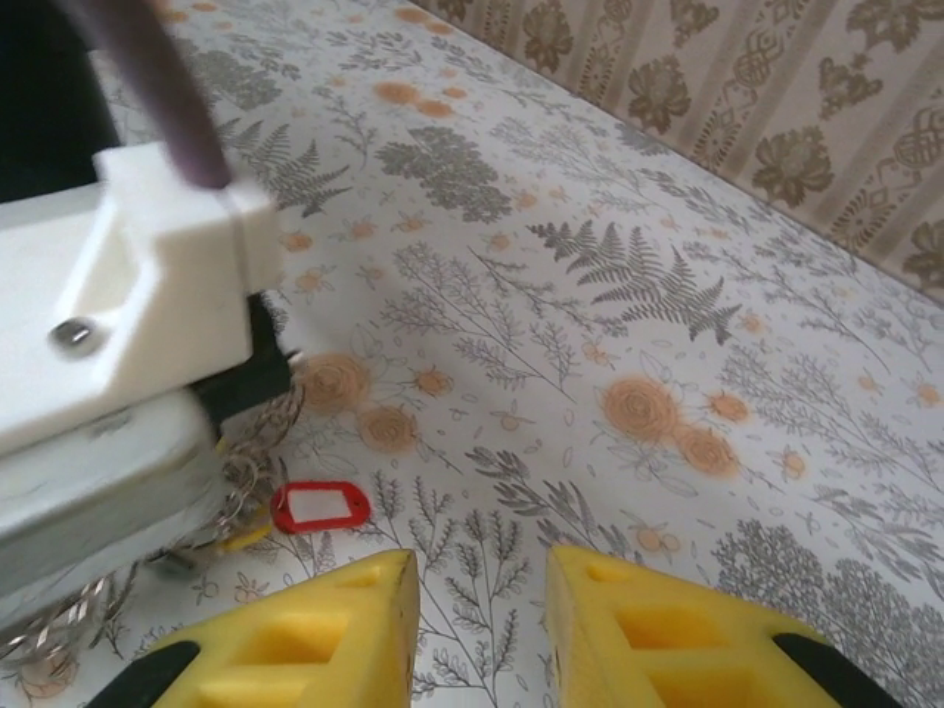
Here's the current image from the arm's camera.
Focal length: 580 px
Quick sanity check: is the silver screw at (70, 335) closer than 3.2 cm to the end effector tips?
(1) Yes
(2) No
(2)
